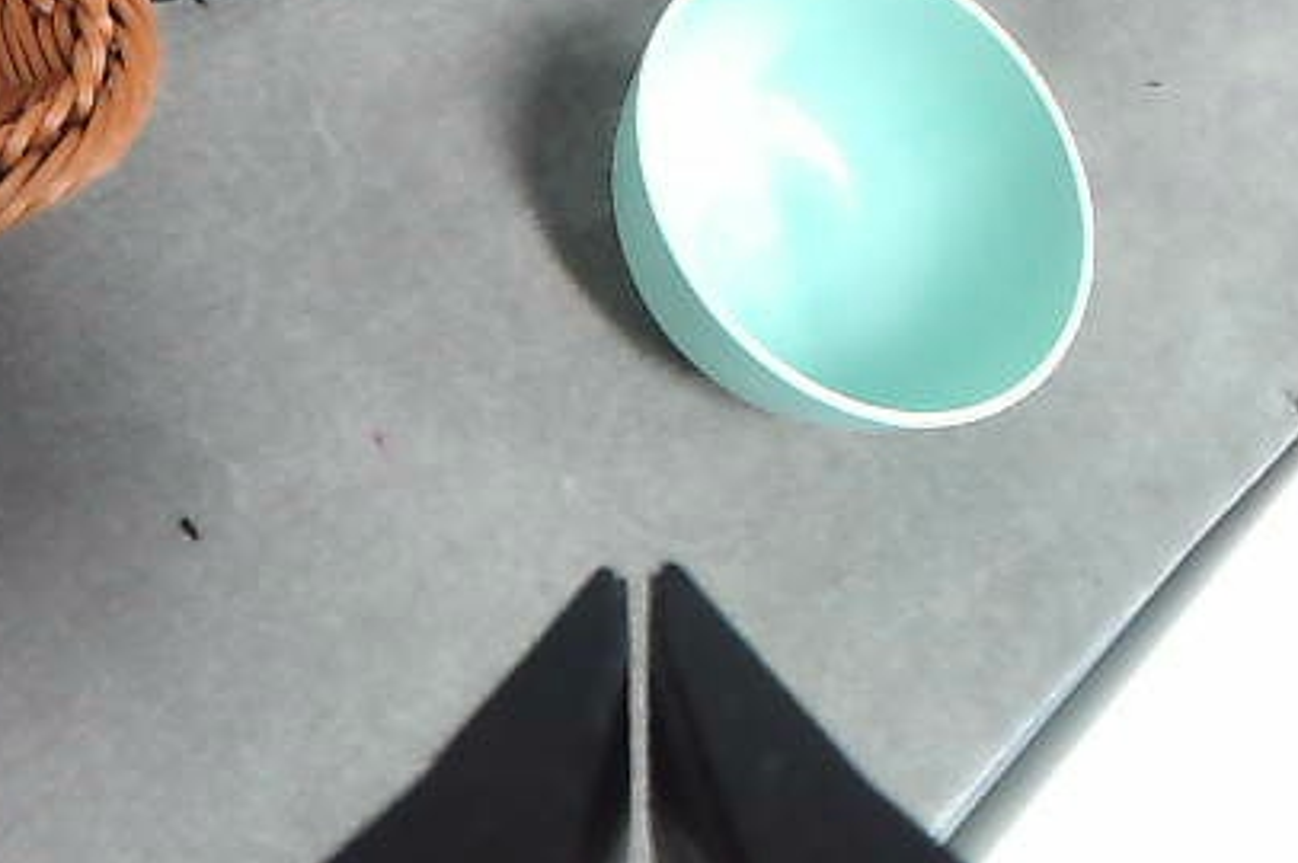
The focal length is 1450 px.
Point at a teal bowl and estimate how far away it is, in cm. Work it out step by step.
Pixel: (855, 177)
Edge pixels: (612, 183), (1088, 183)
Size in pixels = 1088 − 612 = 476 px
Real size ≈ 11.8 cm
Distance from the camera = focal length × real size / size in pixels = 1450 × 11.8 / 476 = 35.9 cm
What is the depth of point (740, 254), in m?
0.375
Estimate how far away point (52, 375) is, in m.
0.294
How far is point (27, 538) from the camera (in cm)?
28.2
